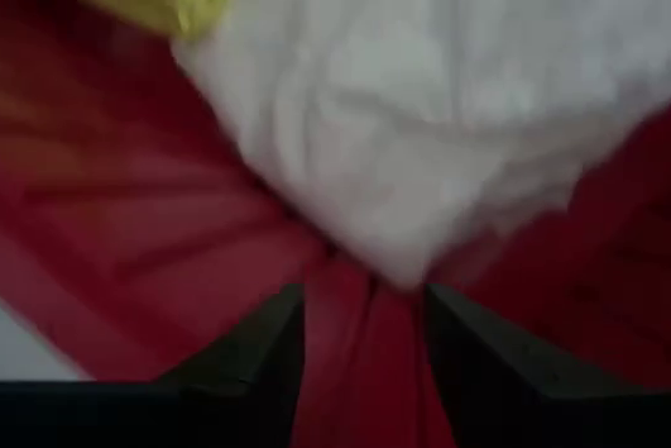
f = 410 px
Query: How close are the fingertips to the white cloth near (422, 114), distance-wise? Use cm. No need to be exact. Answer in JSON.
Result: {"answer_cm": 13}
